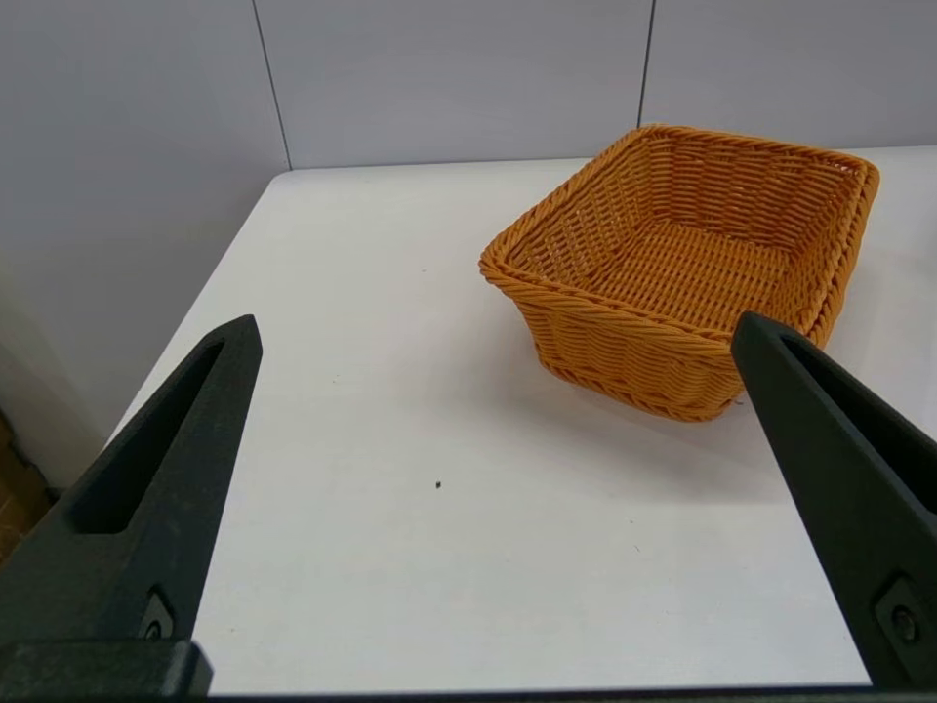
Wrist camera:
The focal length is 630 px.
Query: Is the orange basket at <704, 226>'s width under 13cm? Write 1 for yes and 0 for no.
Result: 0
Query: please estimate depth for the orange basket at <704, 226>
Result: The orange basket at <704, 226> sits about 559mm away.
